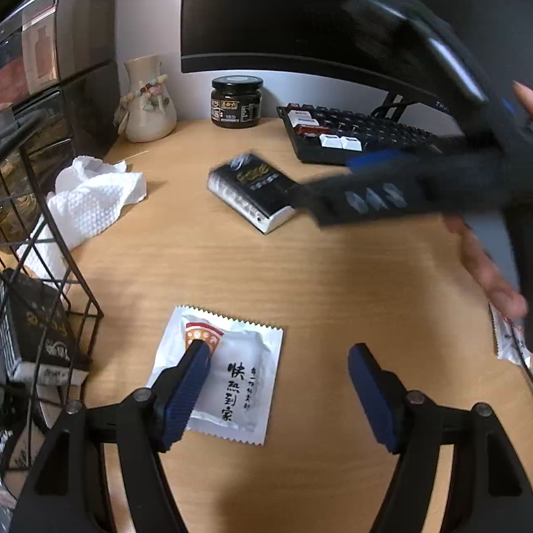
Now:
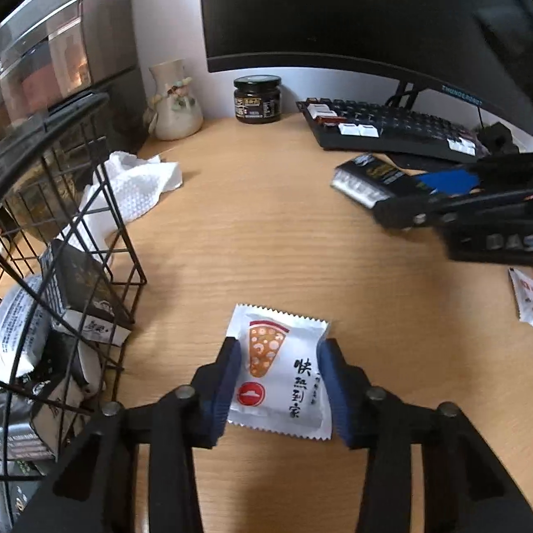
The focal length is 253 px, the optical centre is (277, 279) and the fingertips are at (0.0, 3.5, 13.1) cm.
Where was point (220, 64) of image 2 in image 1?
[195, 64]
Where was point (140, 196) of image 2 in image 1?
[101, 211]
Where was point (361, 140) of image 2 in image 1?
[343, 153]
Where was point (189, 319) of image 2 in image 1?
[148, 358]
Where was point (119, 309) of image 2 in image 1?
[76, 349]
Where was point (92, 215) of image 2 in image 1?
[42, 243]
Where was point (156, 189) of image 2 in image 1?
[117, 202]
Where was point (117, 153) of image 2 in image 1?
[81, 158]
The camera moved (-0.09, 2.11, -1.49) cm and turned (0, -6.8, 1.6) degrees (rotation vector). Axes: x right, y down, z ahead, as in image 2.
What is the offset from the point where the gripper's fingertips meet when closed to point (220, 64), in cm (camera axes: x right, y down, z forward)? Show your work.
In image 1: (195, 64)
Lens distortion: too large to triangulate
Depth by eye: about 15.2 cm
Right of the camera: about -4.8 cm
Down from the camera: about -18.1 cm
From the fingertips = (right, down, depth) - fingertips = (-4.8, -18.1, 15.2) - (0.0, 3.5, 13.1) = (-4.8, -21.6, 2.1) cm
Would closing now pinch that exact spot? no
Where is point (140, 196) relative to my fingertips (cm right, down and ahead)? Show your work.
In image 1: (101, 211)
Lens distortion: large, but it has little effect on this depth
Corrected for the turn = (101, 211) rotated by (0, 6.8, -1.6) degrees = (141, 220)
Disparity in y = 220 - 196 = 24 px
Pixels from centre = 220 - 279 = -59 px
Depth = (focal length * move down - pixels from centre * move ahead) / disparity = (253 * 2.11 - (-59) * (-1.49)) / 24 = (533.83 - 87.91) / 24 = 445.92 / 24 = 18.6 cm
Right of the camera: about -11.7 cm
Down from the camera: about -7.0 cm
From the fingertips = (right, down, depth) - fingertips = (-11.7, -7.0, 18.6) - (0.0, 3.5, 13.1) = (-11.7, -10.5, 5.5) cm
Would closing now pinch that exact spot? no
